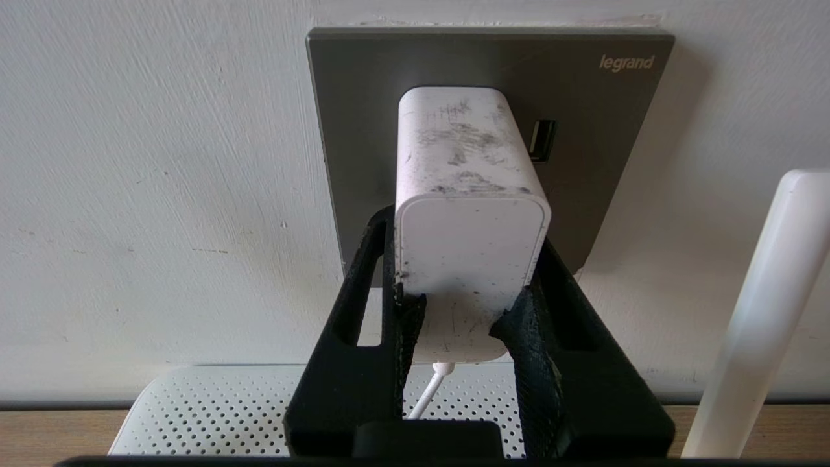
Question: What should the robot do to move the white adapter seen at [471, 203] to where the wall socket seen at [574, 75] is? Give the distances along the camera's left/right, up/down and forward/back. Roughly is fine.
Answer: right 29 millimeters / up 34 millimeters / forward 22 millimeters

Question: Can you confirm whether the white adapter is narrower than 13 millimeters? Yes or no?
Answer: no

